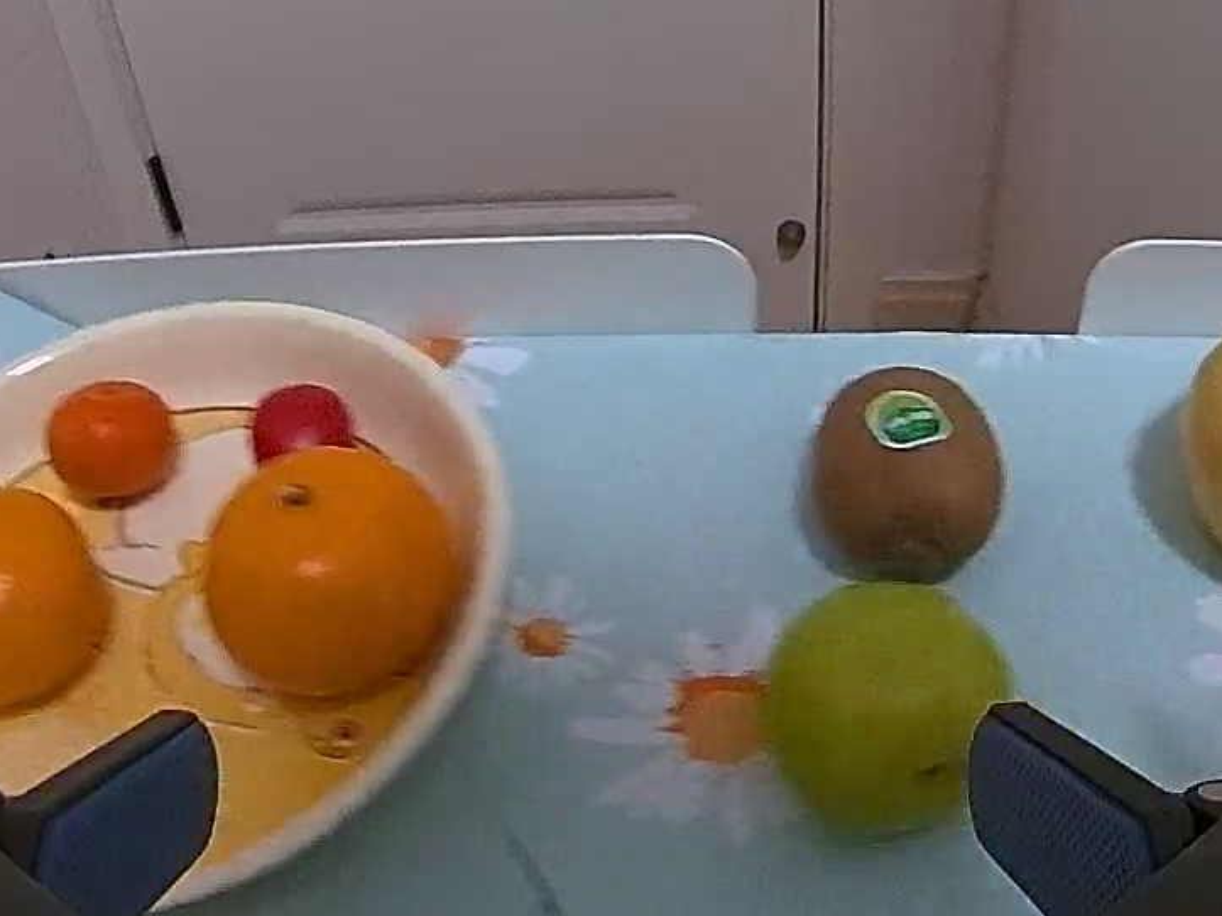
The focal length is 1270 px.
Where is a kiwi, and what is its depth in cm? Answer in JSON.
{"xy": [905, 475], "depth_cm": 30.6}
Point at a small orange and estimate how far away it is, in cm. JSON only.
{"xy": [332, 560], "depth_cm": 27.9}
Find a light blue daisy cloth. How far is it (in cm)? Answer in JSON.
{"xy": [594, 879], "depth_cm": 27.2}
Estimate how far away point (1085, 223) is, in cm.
99.5
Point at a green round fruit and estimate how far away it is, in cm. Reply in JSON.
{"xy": [884, 681], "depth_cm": 24.9}
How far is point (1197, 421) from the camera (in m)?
0.302
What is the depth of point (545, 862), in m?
0.276
